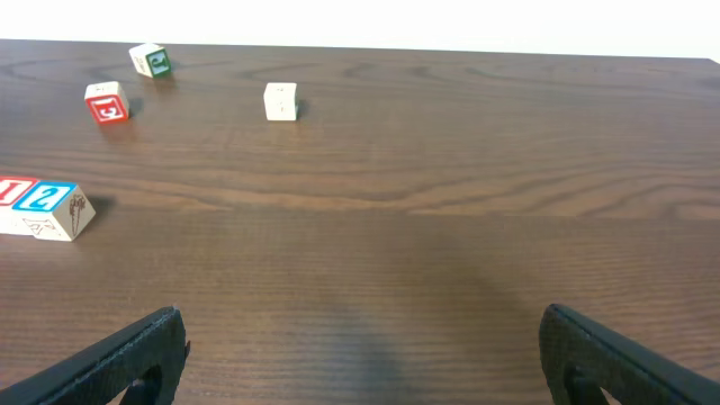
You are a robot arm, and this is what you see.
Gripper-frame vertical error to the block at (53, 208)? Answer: 3.6 centimeters down
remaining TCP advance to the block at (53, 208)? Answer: approximately 14.8 centimeters
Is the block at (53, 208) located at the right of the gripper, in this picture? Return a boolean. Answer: false
